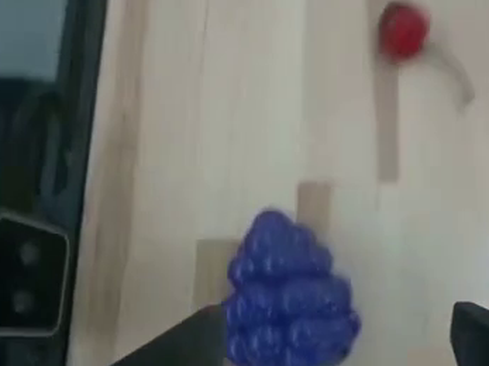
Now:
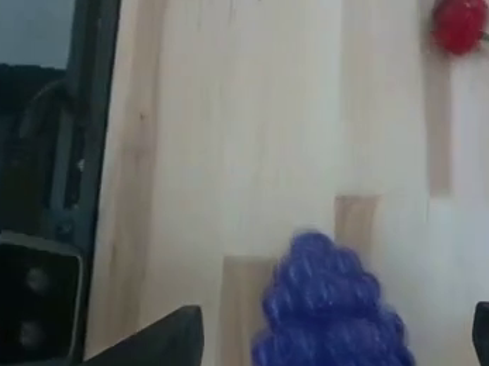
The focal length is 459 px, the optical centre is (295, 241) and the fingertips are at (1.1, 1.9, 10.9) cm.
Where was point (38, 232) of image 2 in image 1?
[30, 215]
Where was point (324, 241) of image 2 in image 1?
[283, 218]
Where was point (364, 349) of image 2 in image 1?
[316, 309]
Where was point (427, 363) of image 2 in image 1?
[373, 322]
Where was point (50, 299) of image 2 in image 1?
[40, 270]
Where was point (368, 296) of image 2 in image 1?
[321, 263]
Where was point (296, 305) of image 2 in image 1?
[257, 269]
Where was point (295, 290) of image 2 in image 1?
[256, 258]
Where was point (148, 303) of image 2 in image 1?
[128, 286]
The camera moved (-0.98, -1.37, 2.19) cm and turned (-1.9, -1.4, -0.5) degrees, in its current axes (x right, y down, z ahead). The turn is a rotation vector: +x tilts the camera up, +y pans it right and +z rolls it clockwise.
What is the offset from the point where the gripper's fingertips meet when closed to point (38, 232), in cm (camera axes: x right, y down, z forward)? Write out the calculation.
In image 1: (30, 215)
Lens distortion: small
Corrected for the turn = (30, 215) rotated by (1.9, 1.4, 0.5) degrees = (44, 198)
Parallax in y = 198 - 232 = -34 px
Pixels from centre = 198 - 241 = -43 px
Depth = (focal length · move down - pixels from centre · move ahead) / parallax = (459 · (-1.37) - (-43) · 2.19) / (-34) = (-628.83 - (-94.17)) / (-34) = -534.66 / (-34) = 15.7 cm
Right of the camera = (x - centre x) · depth / focal length = (38 - 295) · 15.7 / 459 = -8.8 cm
Down from the camera = (y - centre y) · depth / focal length = (232 - 241) · 15.7 / 459 = -0.3 cm
Offset = (right, down, depth) - fingertips = (-8.8, -0.3, 15.7) - (1.1, 1.9, 10.9) = (-9.9, -2.2, 4.8) cm
If I closed now, would that point be between the fingertips? no
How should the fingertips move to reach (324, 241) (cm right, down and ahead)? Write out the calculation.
In image 1: (283, 218)
Lens distortion: small
Corrected for the turn = (283, 218) rotated by (1.9, 1.4, 0.5) degrees = (294, 203)
Parallax in y = 203 - 241 = -38 px
Pixels from centre = 203 - 241 = -38 px
Depth = (focal length · move down - pixels from centre · move ahead) / parallax = (459 · (-1.37) - (-38) · 2.19) / (-38) = (-628.83 - (-83.22)) / (-38) = -545.61 / (-38) = 14.4 cm
Right of the camera = (x - centre x) · depth / focal length = (324 - 295) · 14.4 / 459 = 0.9 cm
Down from the camera = (y - centre y) · depth / focal length = (241 - 241) · 14.4 / 459 = 0.0 cm
Offset = (right, down, depth) - fingertips = (0.9, 0.0, 14.4) - (1.1, 1.9, 10.9) = (-0.2, -1.9, 3.5) cm
If I closed now, would that point be between the fingertips? no
